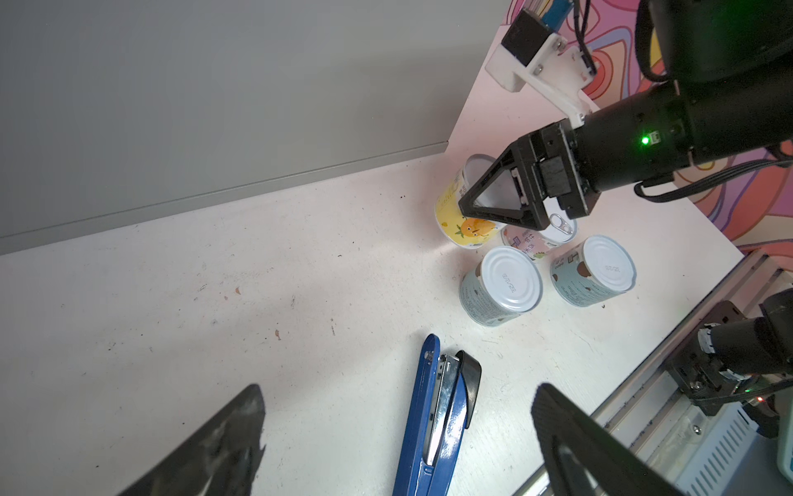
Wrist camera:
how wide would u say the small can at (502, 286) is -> 9.4 cm
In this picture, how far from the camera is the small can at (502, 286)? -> 30.6 cm
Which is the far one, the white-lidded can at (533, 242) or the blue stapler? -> The white-lidded can
